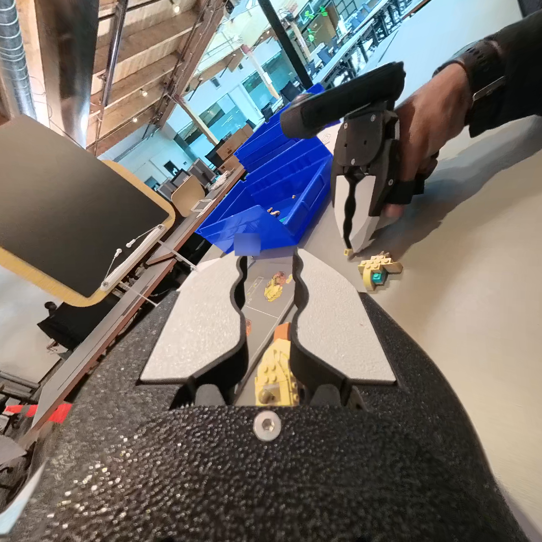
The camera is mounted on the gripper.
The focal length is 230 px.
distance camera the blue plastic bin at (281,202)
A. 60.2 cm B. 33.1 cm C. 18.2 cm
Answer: A.
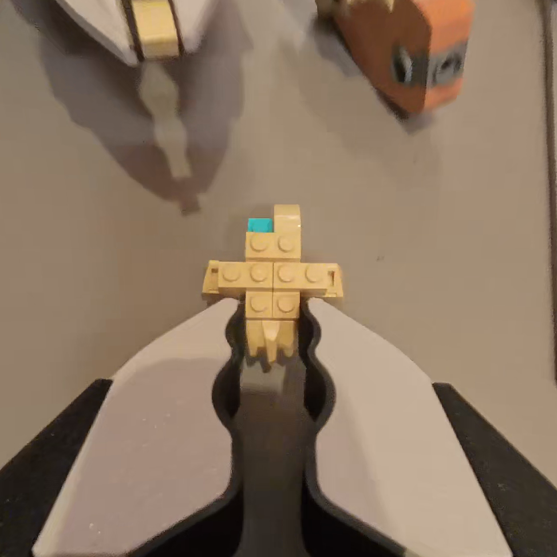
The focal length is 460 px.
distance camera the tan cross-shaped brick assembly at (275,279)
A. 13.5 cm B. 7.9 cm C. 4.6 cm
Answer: A.
